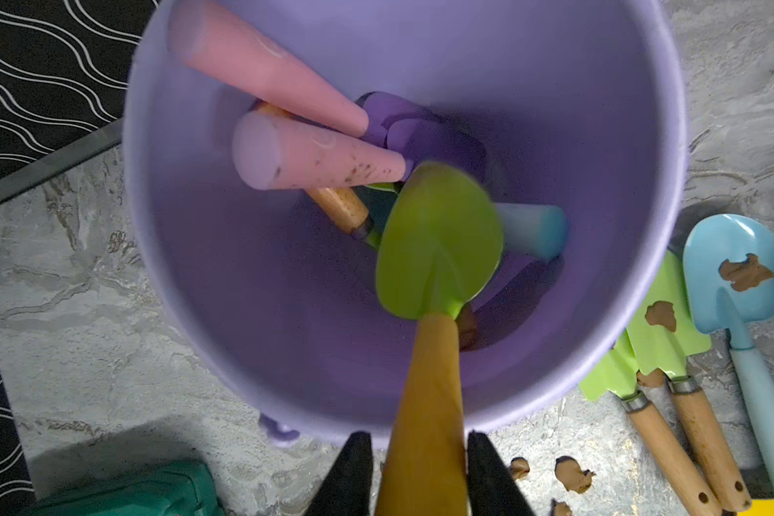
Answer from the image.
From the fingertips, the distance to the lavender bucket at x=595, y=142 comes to 14 centimetres.
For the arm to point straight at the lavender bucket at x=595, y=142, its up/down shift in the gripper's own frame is 7 centimetres up.
